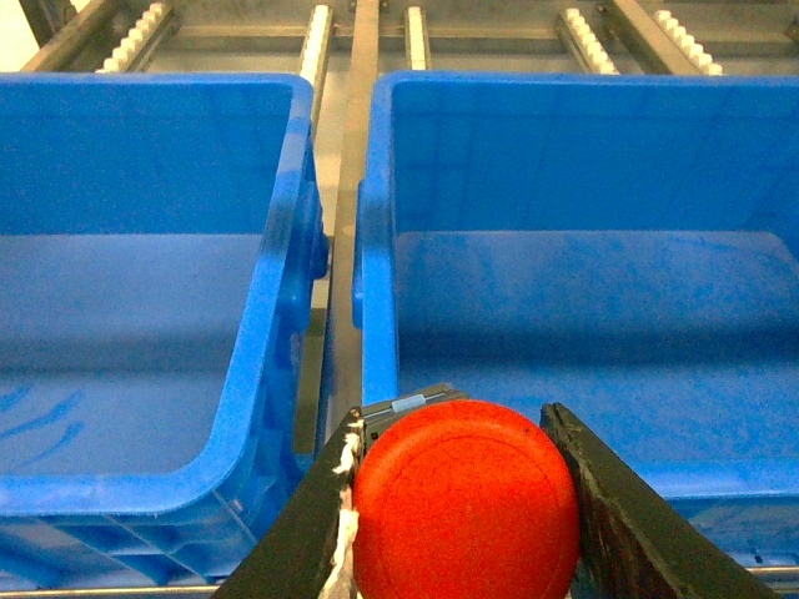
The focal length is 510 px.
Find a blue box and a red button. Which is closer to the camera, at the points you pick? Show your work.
Blue box: pixel (165, 243), depth ≈ 47.8 cm
Red button: pixel (467, 499), depth ≈ 7.6 cm
Depths: 7.6 < 47.8
Answer: red button
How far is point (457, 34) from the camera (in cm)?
91.0
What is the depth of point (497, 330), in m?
0.435
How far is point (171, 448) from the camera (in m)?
0.363
